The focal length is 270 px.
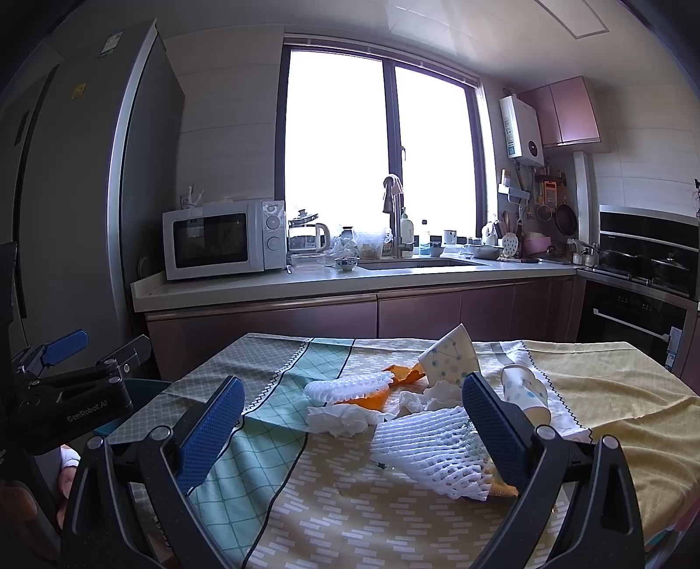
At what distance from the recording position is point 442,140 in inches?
60.22

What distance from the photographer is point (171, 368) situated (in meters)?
0.68

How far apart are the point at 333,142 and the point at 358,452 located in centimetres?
151.4

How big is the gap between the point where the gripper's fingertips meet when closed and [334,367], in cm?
32.2

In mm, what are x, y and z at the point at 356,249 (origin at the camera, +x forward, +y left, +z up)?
(1313, -27, 267)

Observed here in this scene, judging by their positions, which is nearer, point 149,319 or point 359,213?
point 149,319

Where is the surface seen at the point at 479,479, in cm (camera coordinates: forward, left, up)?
(15.6, -9.8, -13.5)

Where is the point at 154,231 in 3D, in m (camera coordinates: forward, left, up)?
(0.783, 0.736, 0.268)

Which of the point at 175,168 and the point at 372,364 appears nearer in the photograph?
the point at 372,364

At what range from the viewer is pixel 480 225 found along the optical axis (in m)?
1.77

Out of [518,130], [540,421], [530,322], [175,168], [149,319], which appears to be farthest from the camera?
[518,130]

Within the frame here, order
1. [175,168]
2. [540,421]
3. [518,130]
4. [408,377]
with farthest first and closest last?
[518,130] → [175,168] → [408,377] → [540,421]

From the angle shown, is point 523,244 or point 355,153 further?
point 523,244

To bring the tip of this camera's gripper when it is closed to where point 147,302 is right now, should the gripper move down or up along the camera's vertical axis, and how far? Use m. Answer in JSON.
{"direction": "up", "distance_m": 0.040}

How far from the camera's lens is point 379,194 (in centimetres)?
147.3

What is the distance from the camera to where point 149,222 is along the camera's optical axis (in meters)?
0.73

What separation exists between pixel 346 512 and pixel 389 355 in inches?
12.57

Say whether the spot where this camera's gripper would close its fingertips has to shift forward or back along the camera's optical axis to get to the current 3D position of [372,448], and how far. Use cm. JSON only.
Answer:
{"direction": "forward", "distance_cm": 8.7}

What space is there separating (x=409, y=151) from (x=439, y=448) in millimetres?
1701

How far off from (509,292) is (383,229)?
2.278 feet

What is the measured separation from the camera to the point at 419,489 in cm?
19.4

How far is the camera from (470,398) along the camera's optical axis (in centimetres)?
9.8

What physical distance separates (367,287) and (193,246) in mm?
617

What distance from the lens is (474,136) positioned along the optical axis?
1585 mm

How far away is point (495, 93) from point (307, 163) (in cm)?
164.6

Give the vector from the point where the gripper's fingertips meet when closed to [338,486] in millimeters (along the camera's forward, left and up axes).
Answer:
(77, 13, -133)

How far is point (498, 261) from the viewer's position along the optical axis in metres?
1.38
